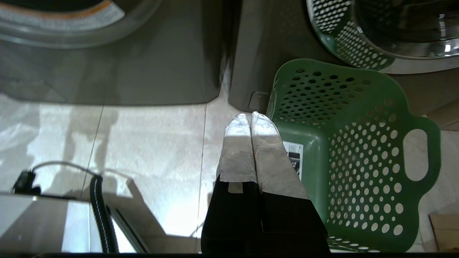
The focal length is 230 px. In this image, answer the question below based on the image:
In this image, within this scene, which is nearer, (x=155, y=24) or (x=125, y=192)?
(x=155, y=24)

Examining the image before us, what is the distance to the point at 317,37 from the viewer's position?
1.426ft

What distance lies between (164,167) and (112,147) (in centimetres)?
17.9

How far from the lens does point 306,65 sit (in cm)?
50.6

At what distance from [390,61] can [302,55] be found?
0.596ft

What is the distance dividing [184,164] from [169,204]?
0.128 meters

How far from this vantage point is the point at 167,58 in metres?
0.552

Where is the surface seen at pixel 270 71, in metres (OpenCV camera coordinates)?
(0.103, -0.140, 0.554)

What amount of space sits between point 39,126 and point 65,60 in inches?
13.25

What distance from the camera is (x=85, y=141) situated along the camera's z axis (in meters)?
0.737

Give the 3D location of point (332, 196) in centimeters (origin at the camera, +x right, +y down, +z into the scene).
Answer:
(31.0, 19.9, 68.1)

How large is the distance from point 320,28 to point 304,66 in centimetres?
10.9

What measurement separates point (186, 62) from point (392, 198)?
54.7cm

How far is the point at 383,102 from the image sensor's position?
540 millimetres

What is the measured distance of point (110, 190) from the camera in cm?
68.6

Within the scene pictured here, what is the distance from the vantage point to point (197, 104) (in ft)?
2.635

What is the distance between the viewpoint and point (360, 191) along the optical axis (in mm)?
565

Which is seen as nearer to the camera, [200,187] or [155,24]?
[155,24]

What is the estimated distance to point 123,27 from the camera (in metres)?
0.465

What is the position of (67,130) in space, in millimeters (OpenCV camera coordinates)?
(-520, 3, 740)

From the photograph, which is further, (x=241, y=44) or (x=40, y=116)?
(x=40, y=116)
